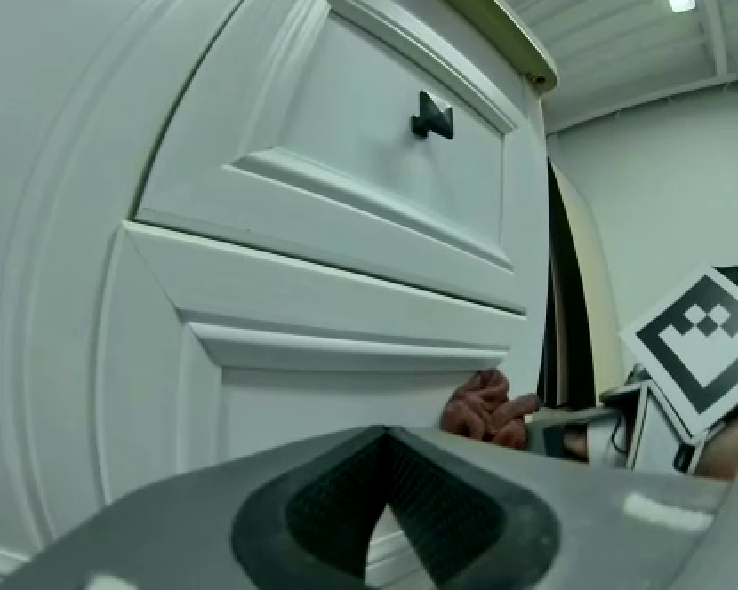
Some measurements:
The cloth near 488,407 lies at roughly 6.2 inches from the camera.
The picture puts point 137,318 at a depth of 3.4 inches.
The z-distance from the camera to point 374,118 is 6.1 inches.
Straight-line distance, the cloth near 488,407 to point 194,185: 8.0 inches.
